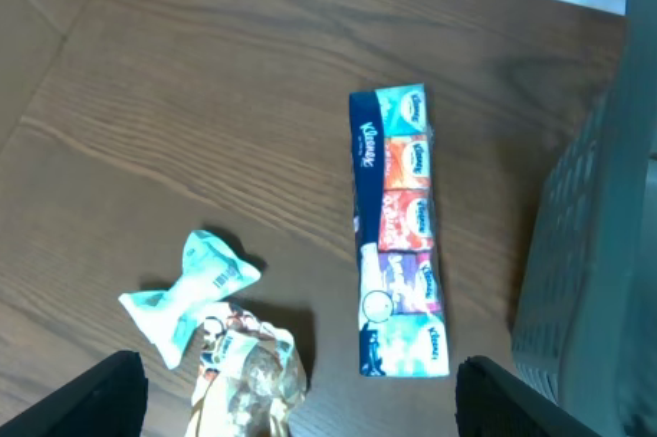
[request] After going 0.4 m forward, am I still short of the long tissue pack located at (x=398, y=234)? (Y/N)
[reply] N
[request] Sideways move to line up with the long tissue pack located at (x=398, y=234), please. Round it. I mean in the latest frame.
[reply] right by 0.09 m
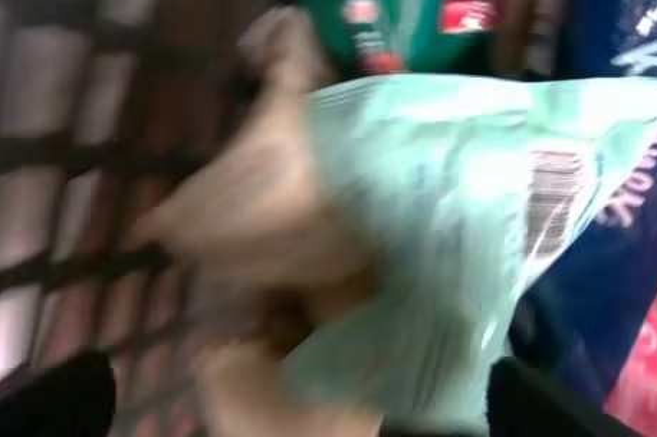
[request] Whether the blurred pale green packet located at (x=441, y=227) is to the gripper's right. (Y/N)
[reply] Y
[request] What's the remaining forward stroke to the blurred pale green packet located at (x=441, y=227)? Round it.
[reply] approx. 0.03 m
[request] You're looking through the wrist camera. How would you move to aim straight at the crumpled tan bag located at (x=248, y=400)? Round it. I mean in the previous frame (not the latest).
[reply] left by 0.05 m, down by 0.26 m
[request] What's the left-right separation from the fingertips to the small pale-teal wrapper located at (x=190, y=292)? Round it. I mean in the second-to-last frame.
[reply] left by 0.11 m
